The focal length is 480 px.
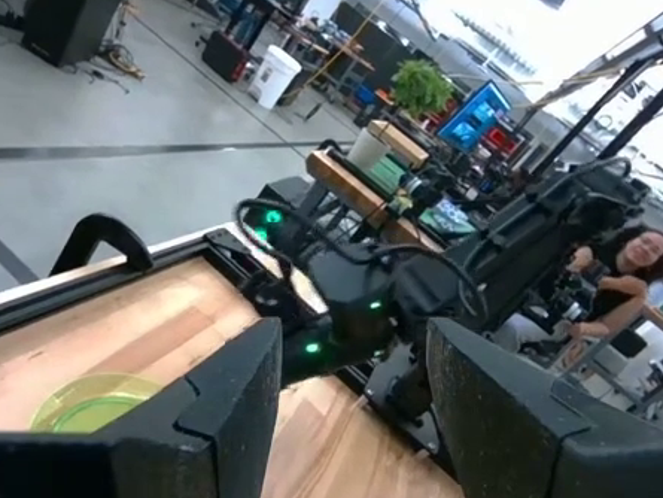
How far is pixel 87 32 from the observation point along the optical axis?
3146 mm

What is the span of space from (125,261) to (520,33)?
16.772 ft

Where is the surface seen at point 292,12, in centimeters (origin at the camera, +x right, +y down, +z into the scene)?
(-42.0, -253.8, 519.1)

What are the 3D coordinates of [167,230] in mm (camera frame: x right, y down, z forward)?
(-841, -95, 2450)

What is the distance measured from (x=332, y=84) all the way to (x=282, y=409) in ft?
17.215

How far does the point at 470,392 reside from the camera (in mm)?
82

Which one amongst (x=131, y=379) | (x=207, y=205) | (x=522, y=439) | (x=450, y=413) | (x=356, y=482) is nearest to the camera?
(x=522, y=439)

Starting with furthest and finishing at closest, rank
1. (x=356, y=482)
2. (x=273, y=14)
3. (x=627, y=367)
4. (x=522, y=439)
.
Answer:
(x=273, y=14) → (x=627, y=367) → (x=356, y=482) → (x=522, y=439)

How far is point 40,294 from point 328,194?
1410mm

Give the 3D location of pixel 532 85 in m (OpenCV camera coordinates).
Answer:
(1.974, -1.604, 4.802)

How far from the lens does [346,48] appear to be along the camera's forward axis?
5228 millimetres

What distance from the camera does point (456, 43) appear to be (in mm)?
4971

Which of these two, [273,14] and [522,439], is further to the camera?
[273,14]

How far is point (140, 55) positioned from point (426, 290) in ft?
15.457

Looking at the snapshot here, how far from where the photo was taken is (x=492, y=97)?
2839mm

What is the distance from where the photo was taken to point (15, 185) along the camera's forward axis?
199.5 centimetres

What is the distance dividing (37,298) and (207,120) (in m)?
3.925

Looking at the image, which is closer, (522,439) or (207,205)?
(522,439)

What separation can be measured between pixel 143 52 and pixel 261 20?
1436mm

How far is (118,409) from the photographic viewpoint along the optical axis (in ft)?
1.412

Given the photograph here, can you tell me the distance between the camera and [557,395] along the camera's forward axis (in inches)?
2.74

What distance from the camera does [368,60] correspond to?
5231 millimetres

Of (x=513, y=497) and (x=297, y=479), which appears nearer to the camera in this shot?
(x=513, y=497)
